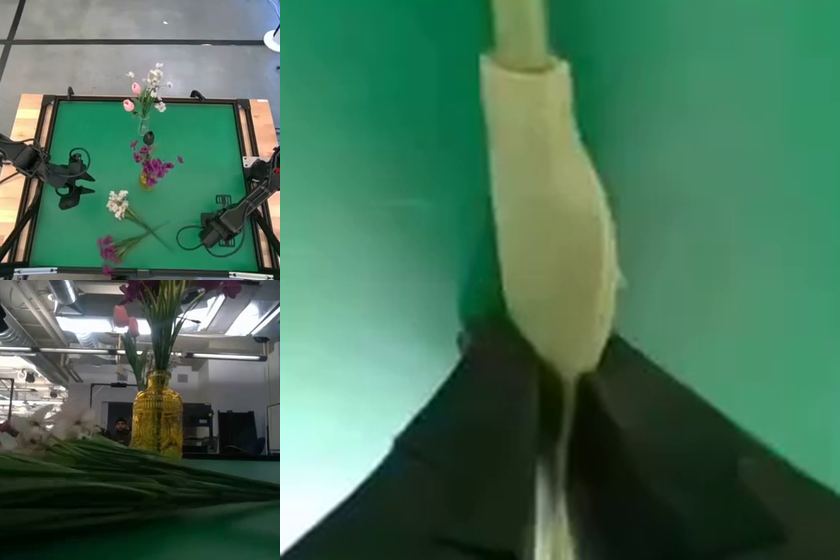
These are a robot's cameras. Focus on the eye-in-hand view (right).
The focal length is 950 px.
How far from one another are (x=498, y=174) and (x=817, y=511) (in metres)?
0.040

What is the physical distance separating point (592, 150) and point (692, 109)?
0.47 inches

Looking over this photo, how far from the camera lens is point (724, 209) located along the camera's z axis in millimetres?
91

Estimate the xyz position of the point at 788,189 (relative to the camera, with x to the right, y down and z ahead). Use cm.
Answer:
(2.1, -0.9, 9.0)

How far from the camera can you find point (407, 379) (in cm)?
10.1

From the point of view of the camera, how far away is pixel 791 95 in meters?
0.084

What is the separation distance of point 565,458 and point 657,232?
1.01 inches

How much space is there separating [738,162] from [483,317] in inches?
1.19

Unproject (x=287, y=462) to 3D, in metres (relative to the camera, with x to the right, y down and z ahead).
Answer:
(-0.031, 0.020, 0.106)

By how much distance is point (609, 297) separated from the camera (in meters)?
0.096

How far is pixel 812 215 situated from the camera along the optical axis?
93 millimetres

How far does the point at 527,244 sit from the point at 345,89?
0.078ft

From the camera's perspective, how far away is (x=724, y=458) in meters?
0.073

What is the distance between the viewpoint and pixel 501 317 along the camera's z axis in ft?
0.324

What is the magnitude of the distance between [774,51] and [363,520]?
0.050 meters

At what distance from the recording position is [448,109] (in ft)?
0.273

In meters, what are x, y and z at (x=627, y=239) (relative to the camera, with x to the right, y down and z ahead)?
(0.006, -0.004, 0.094)

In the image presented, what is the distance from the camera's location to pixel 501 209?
0.090 metres
